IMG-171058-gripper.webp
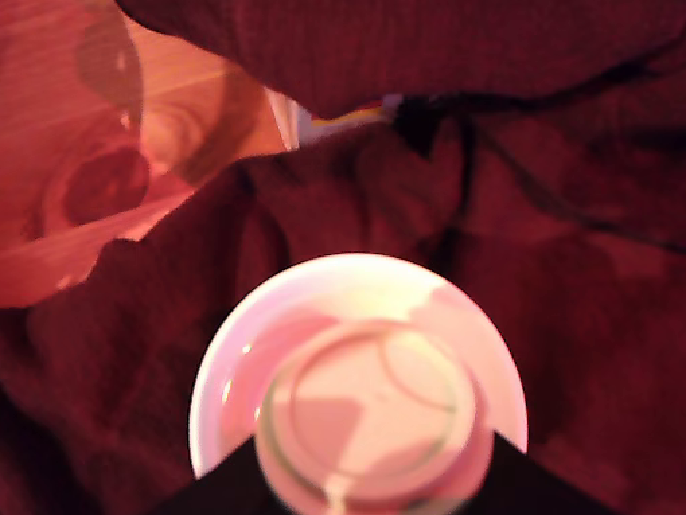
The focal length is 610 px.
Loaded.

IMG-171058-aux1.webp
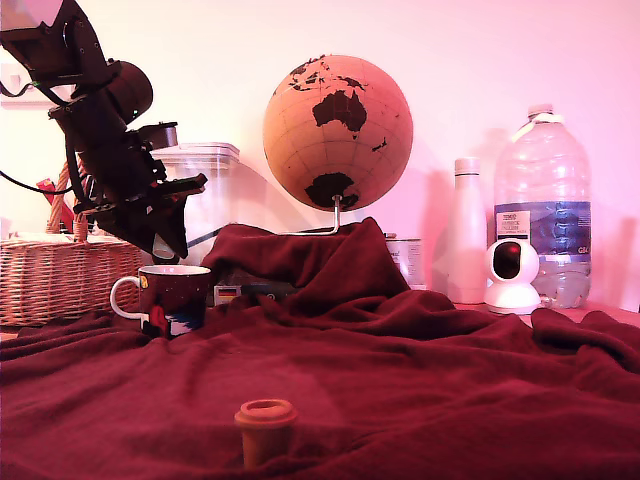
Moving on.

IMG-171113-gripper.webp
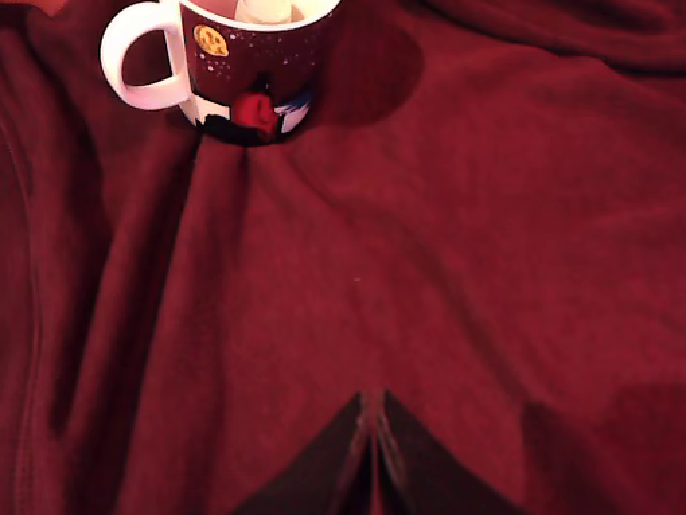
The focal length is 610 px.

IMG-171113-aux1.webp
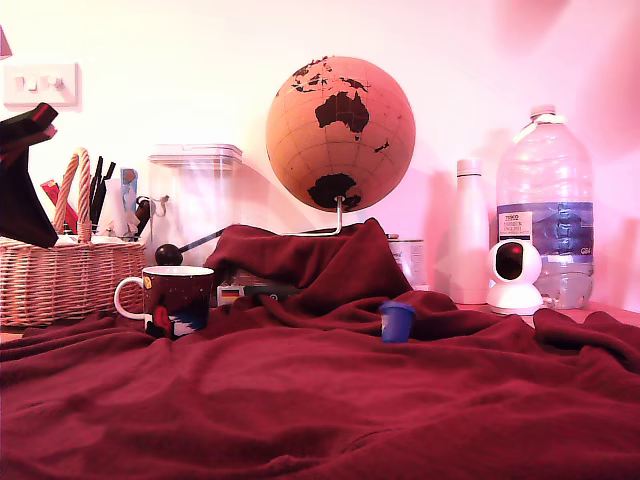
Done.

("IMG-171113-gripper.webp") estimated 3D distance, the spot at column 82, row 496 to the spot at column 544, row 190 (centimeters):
25.4
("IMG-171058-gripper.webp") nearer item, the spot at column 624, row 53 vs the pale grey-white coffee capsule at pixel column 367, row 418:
pale grey-white coffee capsule at pixel column 367, row 418
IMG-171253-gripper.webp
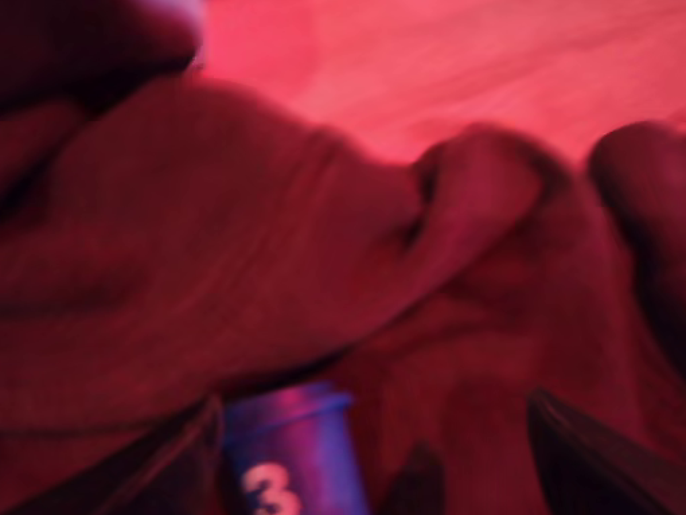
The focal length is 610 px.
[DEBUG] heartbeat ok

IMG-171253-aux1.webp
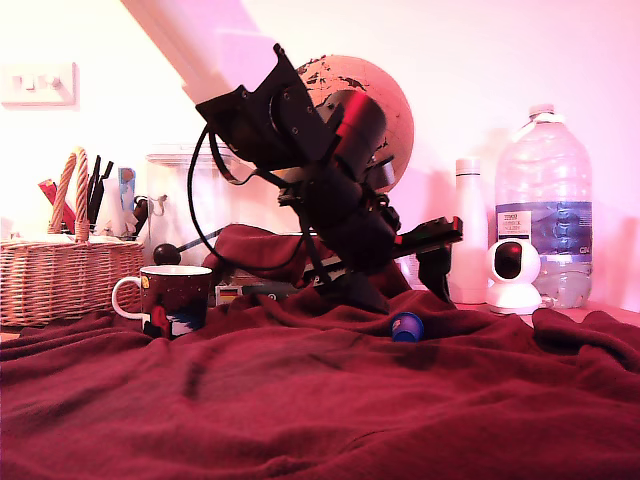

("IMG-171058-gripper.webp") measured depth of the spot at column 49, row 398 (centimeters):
20.1
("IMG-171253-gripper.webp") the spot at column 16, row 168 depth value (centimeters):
15.6
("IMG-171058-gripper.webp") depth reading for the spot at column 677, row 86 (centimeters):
22.1
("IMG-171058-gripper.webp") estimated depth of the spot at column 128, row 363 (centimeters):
20.4
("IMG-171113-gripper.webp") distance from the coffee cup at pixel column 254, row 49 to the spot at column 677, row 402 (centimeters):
23.5
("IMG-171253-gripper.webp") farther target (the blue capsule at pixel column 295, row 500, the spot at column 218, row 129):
spot at column 218, row 129
